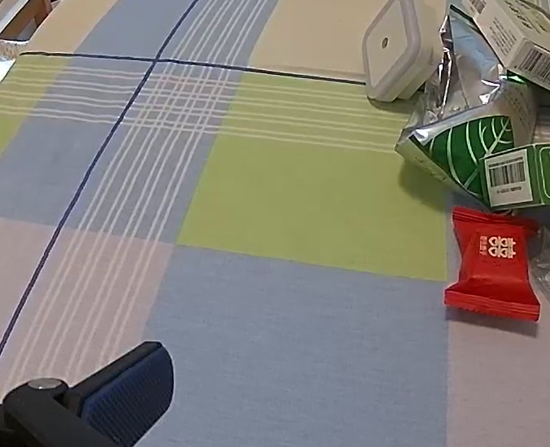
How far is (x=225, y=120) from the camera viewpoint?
1.320ft

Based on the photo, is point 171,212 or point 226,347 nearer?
point 226,347

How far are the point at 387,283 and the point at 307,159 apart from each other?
4.05 inches

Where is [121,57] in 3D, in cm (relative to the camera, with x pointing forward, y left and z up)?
(45.7, 12.4, 12.8)

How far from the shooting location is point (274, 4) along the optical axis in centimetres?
50.3

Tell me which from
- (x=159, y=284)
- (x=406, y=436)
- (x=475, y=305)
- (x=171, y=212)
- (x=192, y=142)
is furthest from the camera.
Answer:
(x=192, y=142)

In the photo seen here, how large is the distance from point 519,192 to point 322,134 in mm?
144

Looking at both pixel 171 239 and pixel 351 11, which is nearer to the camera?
pixel 171 239

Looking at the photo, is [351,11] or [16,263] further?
[351,11]

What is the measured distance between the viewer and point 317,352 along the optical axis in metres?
0.283

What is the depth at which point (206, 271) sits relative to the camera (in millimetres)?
318

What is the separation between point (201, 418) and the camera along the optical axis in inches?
10.32

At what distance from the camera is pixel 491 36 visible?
0.385 metres

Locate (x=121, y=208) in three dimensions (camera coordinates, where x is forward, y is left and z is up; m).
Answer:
(0.351, 0.091, 0.009)

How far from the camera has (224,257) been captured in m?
0.324

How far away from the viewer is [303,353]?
0.283 meters

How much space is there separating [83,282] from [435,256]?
19.0 centimetres

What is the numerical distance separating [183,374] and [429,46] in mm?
250

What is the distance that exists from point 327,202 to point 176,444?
0.163 m

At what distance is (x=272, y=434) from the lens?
25.6 cm

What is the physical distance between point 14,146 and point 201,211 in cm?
15.2

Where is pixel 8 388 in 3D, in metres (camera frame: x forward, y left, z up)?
(0.271, 0.133, -0.080)

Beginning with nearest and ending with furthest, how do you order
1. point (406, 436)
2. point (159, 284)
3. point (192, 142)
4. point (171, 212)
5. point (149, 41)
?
point (406, 436)
point (159, 284)
point (171, 212)
point (192, 142)
point (149, 41)
